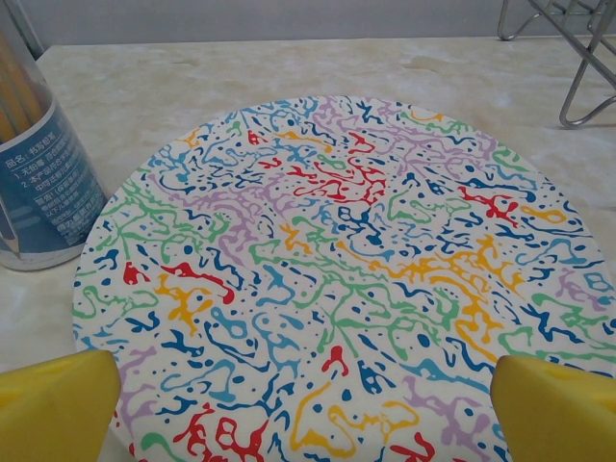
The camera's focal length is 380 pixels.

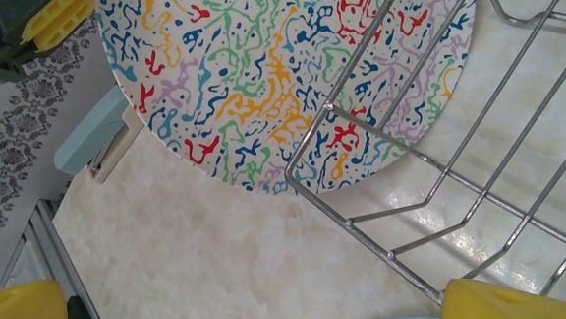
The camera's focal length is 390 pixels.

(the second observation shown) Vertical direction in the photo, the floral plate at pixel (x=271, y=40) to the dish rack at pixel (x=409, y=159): down.
